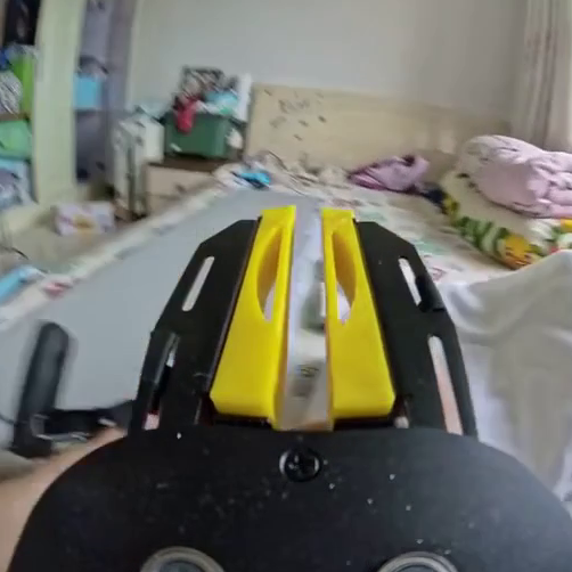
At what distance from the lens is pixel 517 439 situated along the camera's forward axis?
0.202 metres

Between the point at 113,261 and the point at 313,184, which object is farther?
the point at 313,184

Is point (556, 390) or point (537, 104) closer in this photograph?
point (556, 390)

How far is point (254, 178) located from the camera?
1.823 m

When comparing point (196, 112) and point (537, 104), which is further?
point (196, 112)

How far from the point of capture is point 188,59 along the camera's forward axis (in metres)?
2.087

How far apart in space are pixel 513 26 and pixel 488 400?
2812 mm

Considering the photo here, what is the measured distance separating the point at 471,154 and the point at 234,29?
1.976 meters

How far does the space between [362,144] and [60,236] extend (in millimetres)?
2265

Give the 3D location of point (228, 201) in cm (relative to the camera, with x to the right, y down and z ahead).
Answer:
(-27.0, -38.4, 143.8)

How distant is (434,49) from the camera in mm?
1752

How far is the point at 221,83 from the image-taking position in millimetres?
2146

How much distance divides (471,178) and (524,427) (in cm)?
161.0

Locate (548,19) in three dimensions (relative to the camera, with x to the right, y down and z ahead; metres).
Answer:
(1.627, -1.536, 1.082)

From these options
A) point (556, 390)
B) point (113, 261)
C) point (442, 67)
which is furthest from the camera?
point (442, 67)

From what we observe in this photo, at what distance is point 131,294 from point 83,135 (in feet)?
8.478

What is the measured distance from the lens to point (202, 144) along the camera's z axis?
2081 mm

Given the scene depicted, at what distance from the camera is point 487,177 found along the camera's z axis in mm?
1197

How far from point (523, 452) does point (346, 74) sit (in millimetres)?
2447

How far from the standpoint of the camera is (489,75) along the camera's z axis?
68.66 inches

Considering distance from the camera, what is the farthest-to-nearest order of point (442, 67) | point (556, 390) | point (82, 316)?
point (442, 67) > point (82, 316) > point (556, 390)

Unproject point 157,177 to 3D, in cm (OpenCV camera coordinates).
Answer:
(-87.2, -69.5, 198.4)

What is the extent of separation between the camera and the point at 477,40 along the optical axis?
5.362 ft
